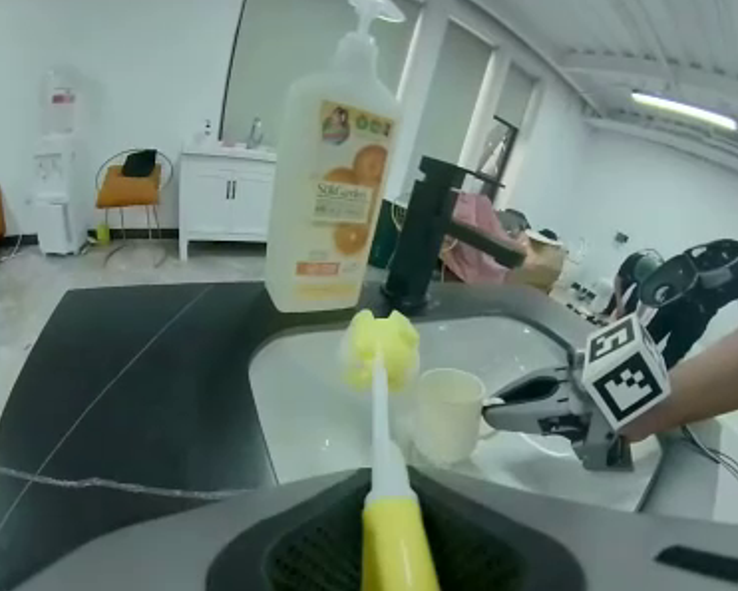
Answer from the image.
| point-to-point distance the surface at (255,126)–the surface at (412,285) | 8ft |
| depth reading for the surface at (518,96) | 11ft |
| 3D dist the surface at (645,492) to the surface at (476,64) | 13ft |
